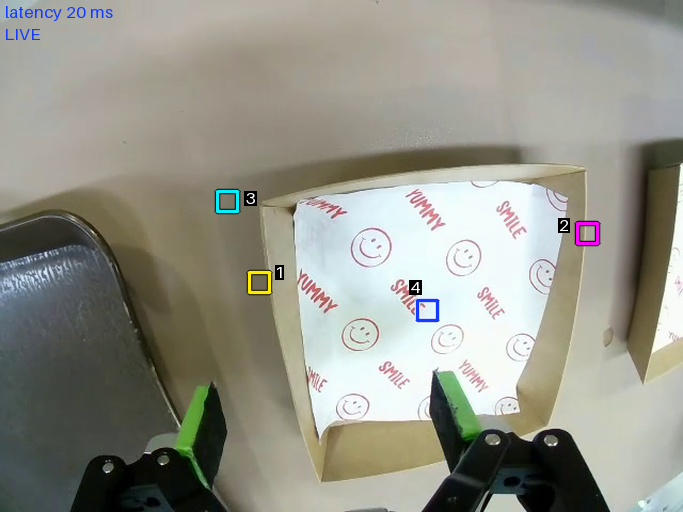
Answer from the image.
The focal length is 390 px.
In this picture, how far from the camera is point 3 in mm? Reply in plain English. Maybe 159 millimeters.
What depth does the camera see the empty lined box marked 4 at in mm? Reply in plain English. Roughly 183 millimeters.
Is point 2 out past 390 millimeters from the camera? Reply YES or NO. NO.
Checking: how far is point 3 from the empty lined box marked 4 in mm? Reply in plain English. 106 millimeters
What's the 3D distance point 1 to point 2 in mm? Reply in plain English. I'd say 176 millimeters.
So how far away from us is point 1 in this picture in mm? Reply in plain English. Somewhere near 173 millimeters.
